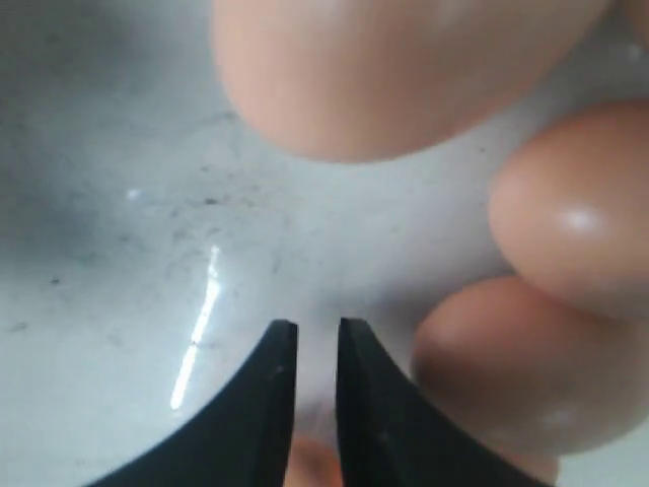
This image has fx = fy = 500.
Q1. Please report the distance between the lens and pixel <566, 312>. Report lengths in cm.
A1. The camera's distance to pixel <566, 312> comes out to 10.5 centimetres.

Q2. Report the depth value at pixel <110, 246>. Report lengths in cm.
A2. The camera is separated from pixel <110, 246> by 11.8 centimetres.

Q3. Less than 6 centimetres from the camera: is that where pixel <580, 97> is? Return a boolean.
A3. False

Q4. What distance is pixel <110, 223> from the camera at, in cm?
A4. The distance from the camera to pixel <110, 223> is 11.5 centimetres.

